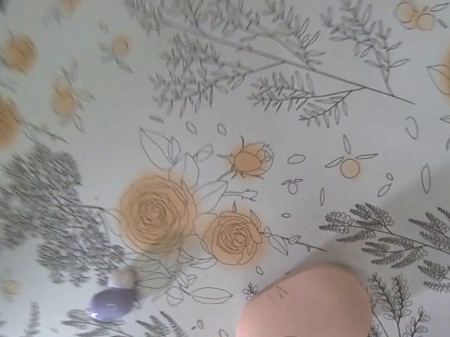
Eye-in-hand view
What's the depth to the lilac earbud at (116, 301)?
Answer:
17.3 cm.
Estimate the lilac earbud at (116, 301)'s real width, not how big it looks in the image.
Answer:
1.6 cm.
